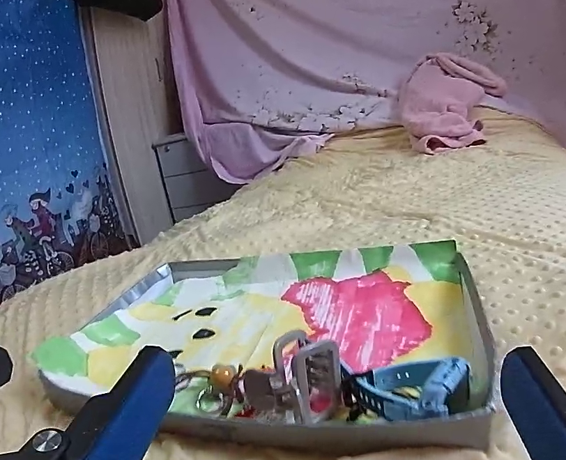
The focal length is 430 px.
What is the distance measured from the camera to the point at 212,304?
0.46 metres

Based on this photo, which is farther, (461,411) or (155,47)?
(155,47)

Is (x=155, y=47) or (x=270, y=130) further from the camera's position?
(x=155, y=47)

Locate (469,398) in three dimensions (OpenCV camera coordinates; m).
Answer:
(0.107, 0.099, 0.220)

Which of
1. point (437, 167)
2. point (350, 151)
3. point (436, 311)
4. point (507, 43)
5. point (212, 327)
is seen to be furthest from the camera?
point (507, 43)

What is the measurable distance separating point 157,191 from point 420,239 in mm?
1283

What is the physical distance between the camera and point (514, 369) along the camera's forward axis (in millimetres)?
95

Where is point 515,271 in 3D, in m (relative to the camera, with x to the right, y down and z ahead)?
(0.240, 0.043, 0.397)

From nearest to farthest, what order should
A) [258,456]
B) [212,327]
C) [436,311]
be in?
[258,456] < [436,311] < [212,327]

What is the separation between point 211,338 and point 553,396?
13.58 inches

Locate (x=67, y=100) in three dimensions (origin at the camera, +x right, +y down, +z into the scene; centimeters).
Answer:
(-65.6, -38.4, 113.1)

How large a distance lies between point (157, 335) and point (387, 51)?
1.43m

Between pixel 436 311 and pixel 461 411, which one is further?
pixel 436 311

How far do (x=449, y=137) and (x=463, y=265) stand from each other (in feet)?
2.42

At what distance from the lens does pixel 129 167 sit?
1489 mm

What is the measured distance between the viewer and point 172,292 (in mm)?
495

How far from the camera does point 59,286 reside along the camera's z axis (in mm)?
548

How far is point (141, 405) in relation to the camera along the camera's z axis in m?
0.09

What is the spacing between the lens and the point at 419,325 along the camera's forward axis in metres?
0.35

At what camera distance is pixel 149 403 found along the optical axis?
0.10 meters

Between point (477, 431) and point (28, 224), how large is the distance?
1106 millimetres

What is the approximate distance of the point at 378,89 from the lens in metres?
1.39

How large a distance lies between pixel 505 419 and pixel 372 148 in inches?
42.91
